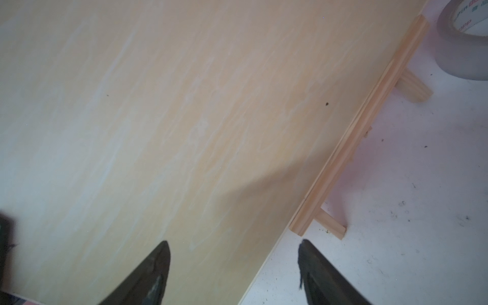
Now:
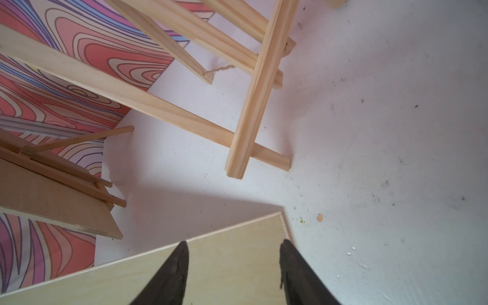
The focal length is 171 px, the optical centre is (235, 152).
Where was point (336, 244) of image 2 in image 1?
[358, 253]
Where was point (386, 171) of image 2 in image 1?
[402, 194]
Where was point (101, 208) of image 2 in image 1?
hidden
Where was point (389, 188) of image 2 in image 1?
[404, 208]
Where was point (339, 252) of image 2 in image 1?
[360, 259]
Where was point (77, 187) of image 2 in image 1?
hidden
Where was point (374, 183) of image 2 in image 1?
[392, 203]
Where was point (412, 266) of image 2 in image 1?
[426, 274]
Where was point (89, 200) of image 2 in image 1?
hidden
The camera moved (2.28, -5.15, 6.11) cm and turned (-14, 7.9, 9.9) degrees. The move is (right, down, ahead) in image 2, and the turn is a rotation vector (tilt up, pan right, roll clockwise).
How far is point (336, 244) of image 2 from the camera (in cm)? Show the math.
Same point in image 1: (358, 253)
Lens distortion: small, but non-square pixels can throw off triangulation
Depth ≈ 16.5 cm
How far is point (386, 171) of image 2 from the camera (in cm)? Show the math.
Same point in image 1: (402, 194)
Lens distortion: small
Without the rotation = (402, 194) rotated by (14, -7.9, -9.9) degrees = (361, 126)
Shift in y = 126 − 171 = -45 px
Pixels from centre = 126 − 152 = -26 px
Depth = (focal length × move down − pixels from centre × move ahead) ÷ shift = (171 × (-5.15) − (-26) × 6.11) ÷ (-45) = (-880.65 − (-158.86)) ÷ (-45) = -721.79 ÷ (-45) = 16.0 cm
